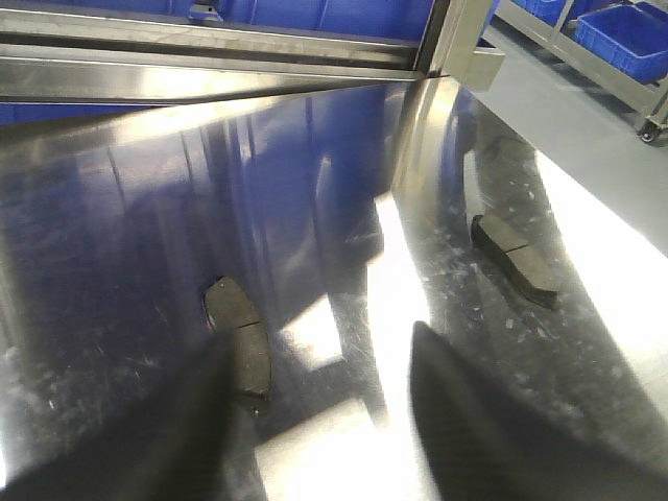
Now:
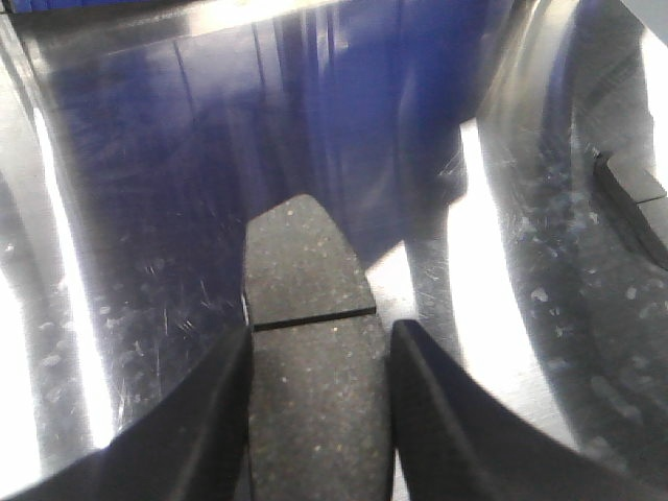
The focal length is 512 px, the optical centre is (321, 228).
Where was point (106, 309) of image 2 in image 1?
[50, 373]
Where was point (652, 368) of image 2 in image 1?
[532, 382]
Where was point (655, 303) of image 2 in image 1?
[530, 330]
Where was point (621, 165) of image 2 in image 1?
[490, 224]
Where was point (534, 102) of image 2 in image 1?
[420, 181]
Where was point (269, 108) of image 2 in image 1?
[197, 195]
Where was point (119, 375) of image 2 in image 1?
[63, 430]
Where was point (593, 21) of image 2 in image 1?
[461, 119]
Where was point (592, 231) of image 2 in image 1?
[473, 277]
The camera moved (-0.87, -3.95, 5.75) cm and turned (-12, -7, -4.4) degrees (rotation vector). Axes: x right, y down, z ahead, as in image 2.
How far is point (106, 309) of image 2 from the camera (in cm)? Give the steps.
Same point in image 1: (50, 373)
Lens distortion: small
Without the rotation = (50, 373) rotated by (12, 7, 4.4) degrees = (127, 241)
Disparity in y = 241 − 309 = -68 px
Pixels from centre = 241 − 228 = 13 px
Depth = (focal length × move down − pixels from centre × move ahead) / disparity = (512 × (-3.95) − 13 × 5.75) / (-68) = (-2022.4 − 74.75) / (-68) = -2097.15 / (-68) = 30.8 cm
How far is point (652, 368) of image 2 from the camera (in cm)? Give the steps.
Same point in image 1: (532, 382)
Lens distortion: small
Without the rotation = (532, 382) rotated by (12, 7, 4.4) degrees = (589, 294)
Disparity in y = 294 − 368 = -74 px
Pixels from centre = 294 − 228 = 66 px
Depth = (focal length × move down − pixels from centre × move ahead) / disparity = (512 × (-3.95) − 66 × 5.75) / (-74) = (-2022.4 − 379.5) / (-74) = -2401.9 / (-74) = 32.5 cm
